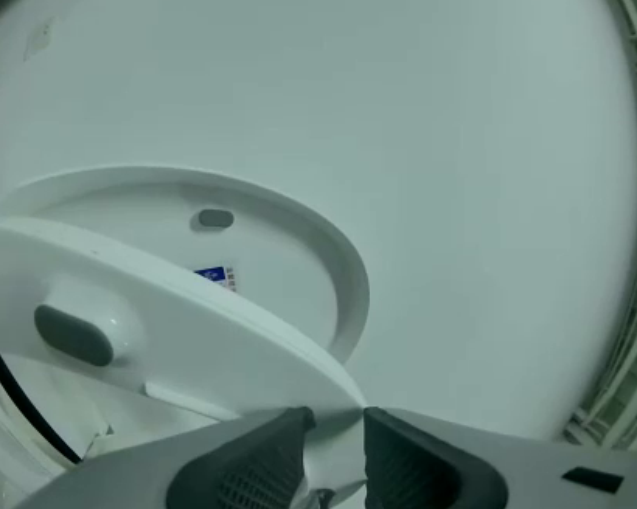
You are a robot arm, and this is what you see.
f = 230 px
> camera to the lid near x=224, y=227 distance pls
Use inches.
10.5in
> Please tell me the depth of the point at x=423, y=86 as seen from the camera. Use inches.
13.0in
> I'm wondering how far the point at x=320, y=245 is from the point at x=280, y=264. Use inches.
2.3in
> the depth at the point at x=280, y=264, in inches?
11.9in
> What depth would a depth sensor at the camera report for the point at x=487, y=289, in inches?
16.8in
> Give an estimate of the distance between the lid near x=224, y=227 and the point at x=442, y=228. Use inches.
13.3in
